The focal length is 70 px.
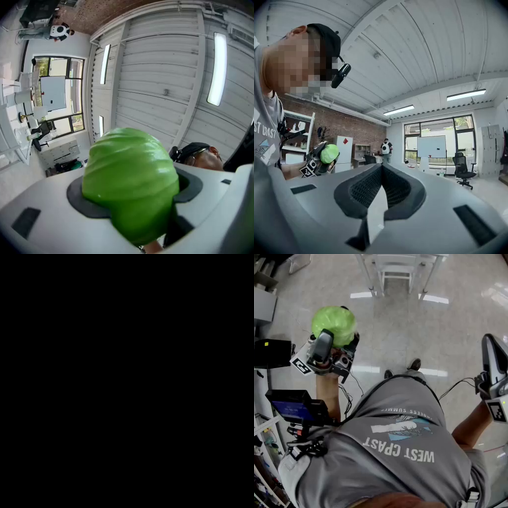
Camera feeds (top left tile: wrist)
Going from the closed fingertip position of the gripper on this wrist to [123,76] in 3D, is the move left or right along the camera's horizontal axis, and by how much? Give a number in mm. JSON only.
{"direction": "left", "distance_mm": 143}

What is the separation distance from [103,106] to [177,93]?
95.72 inches

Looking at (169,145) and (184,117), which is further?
(169,145)

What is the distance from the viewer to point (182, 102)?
3.801 ft

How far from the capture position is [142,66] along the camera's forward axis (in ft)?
4.68

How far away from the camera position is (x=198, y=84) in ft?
2.63

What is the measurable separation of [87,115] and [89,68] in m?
2.20

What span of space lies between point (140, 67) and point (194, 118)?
1.66 m

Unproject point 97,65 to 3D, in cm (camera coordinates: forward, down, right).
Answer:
(246.1, -252.2, -126.3)

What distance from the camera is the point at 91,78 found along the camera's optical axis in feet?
9.49

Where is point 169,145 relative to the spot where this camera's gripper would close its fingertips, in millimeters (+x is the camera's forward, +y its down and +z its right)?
(1438, 387, 964)

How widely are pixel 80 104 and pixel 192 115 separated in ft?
14.33

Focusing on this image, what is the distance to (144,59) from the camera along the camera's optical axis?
134.1 cm

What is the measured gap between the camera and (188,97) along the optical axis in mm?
1053

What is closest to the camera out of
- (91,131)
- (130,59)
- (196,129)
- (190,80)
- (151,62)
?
(190,80)

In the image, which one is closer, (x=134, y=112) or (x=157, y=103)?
(x=157, y=103)

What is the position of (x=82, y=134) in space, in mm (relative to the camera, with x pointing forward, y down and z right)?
(3762, 414, -2408)

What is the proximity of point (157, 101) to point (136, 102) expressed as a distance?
21.76 inches

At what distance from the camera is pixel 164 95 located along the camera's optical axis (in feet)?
4.35

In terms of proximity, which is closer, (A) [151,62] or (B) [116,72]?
(A) [151,62]

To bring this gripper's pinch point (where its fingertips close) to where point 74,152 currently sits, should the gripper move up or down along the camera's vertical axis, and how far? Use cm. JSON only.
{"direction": "down", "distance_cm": 122.7}

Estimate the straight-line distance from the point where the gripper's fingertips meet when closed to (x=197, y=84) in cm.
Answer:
153.6

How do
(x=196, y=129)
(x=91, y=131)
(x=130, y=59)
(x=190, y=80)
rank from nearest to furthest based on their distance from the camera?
(x=190, y=80) → (x=196, y=129) → (x=130, y=59) → (x=91, y=131)

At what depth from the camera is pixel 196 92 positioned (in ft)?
2.82

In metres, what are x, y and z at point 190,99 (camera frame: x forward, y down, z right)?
(0.985, -0.486, 1.098)

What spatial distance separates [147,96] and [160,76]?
1.753ft

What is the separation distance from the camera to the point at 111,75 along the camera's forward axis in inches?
83.06
